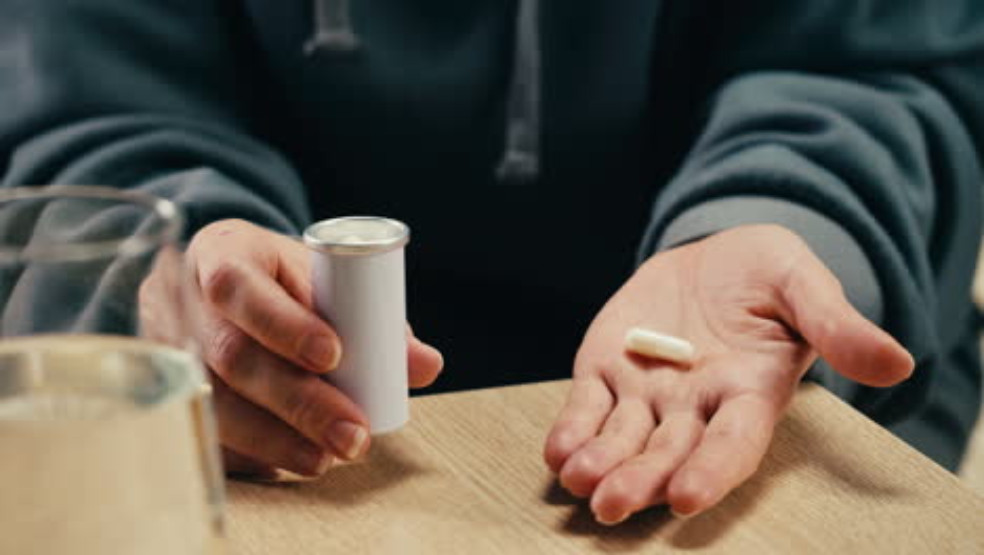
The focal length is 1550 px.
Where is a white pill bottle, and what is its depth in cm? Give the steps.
Location: (364, 312)
Endpoints: (350, 217), (385, 432)
Span in pixels = √((385 − 350)² + (432 − 217)²) = 218 px
Physical span ≈ 6.4 cm
Distance from the camera = focal length × physical span ÷ span in pixels = 1550 × 6.4 ÷ 218 = 45.5 cm
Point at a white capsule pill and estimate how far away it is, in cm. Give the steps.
Location: (659, 345)
Endpoints: (625, 337), (692, 354)
Span in pixels = √((692 − 625)² + (354 − 337)²) = 69 px
Physical span ≈ 2.3 cm
Distance from the camera = focal length × physical span ÷ span in pixels = 1550 × 2.3 ÷ 69 = 51.7 cm
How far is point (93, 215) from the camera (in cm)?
36.7
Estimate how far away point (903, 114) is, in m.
0.681
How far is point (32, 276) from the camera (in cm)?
33.8
